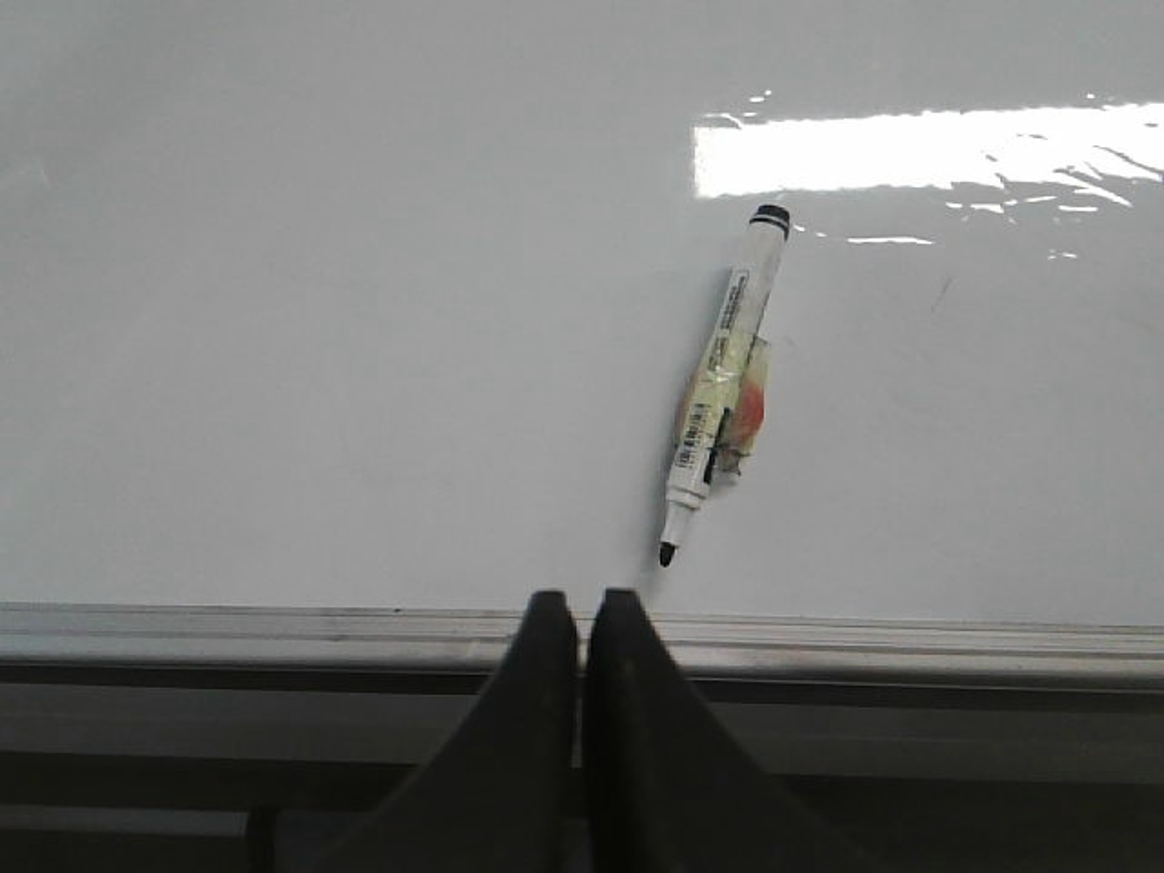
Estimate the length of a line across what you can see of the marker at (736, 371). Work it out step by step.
Physical span ≈ 13.1 cm
Opposite edges: (665, 566), (789, 228)
Apparent span = √((789 − 665)² + (566 − 228)²) = 360 px
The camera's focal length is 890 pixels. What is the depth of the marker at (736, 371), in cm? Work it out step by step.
Distance = focal length × physical span / apparent span = 890 × 13.1 / 360 = 32.4 cm
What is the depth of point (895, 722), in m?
0.320
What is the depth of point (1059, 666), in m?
0.305
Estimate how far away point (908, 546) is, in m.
0.320
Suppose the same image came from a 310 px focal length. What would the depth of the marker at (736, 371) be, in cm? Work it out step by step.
Distance = focal length × physical span / apparent span = 310 × 13.1 / 360 = 11.3 cm
